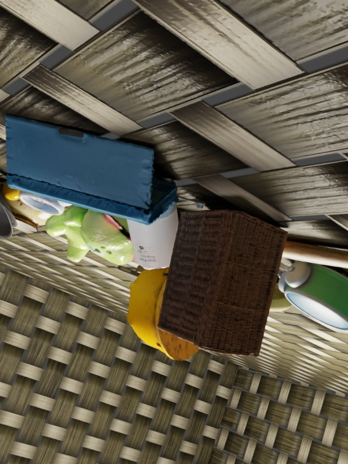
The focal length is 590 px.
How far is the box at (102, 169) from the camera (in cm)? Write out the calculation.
Edges: (6, 147), (177, 193)
Physical span ≈ 23.9 cm
Apparent span = sqrt((177 - 6)^2 + (193 - 147)^2) = 177 px
Distance = focal length * physical span / apparent span = 590 * 23.9 / 177 = 79.7 cm
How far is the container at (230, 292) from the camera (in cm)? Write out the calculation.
Edges: (237, 210), (204, 349)
Physical span ≈ 20.2 cm
Apparent span = sqrt((237 - 204)^2 + (349 - 210)^2) = 143 px
Distance = focal length * physical span / apparent span = 590 * 20.2 / 143 = 83.3 cm
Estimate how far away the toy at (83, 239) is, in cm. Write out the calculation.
Edges: (46, 232), (128, 237)
Physical span ≈ 14.8 cm
Apparent span = sqrt((128 - 46)^2 + (237 - 232)^2) = 82 px
Distance = focal length * physical span / apparent span = 590 * 14.8 / 82 = 106.5 cm
